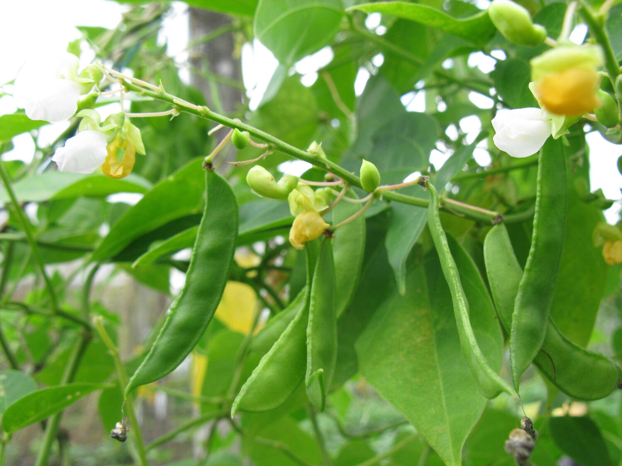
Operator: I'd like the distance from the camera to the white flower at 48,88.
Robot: 23.2 cm
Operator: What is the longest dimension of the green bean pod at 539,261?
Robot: 8.3 cm
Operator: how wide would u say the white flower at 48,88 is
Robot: 2.3 cm
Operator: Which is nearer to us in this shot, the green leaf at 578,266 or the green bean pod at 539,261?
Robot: the green bean pod
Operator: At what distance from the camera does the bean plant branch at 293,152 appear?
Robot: 23.6 cm
